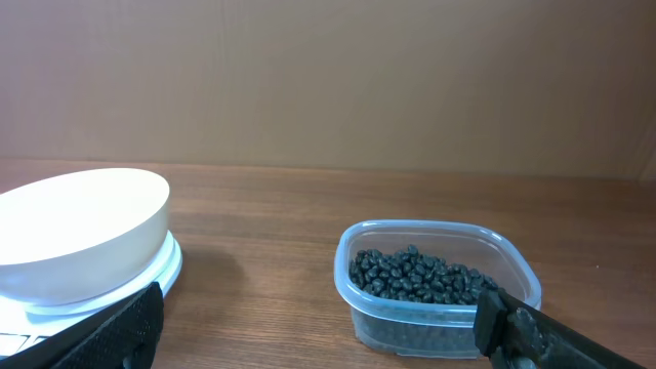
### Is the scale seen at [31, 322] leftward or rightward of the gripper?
Left

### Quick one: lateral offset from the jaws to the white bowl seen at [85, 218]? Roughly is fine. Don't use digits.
Left: two hundred sixty-seven millimetres

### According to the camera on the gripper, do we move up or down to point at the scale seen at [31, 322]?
Down

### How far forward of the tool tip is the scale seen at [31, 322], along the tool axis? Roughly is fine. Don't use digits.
One hundred thirty-four millimetres

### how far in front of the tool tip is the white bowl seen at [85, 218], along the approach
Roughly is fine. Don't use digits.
Two hundred forty-two millimetres

